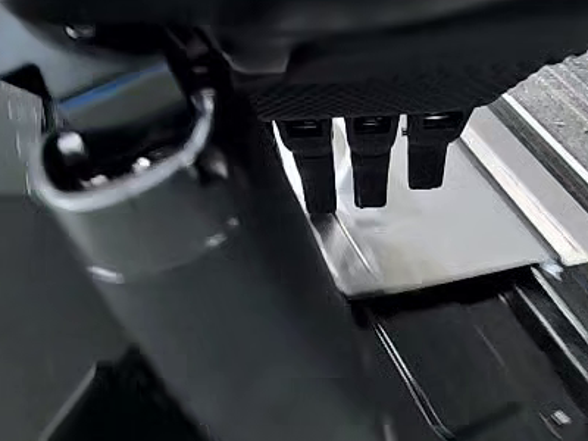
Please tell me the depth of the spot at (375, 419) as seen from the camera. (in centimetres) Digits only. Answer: 8.3
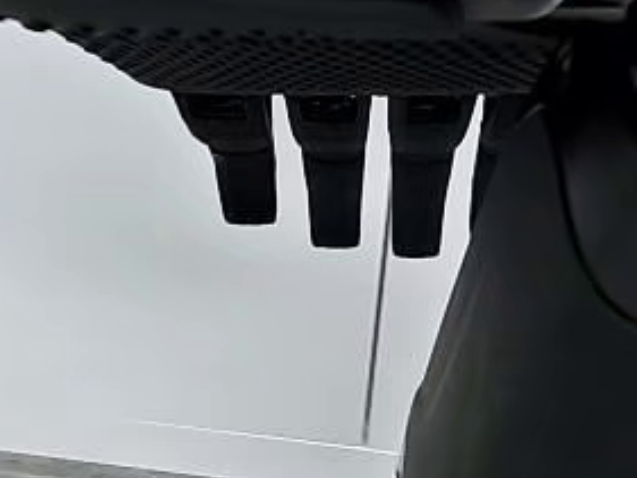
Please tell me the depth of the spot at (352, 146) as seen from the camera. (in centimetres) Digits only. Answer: 13.4
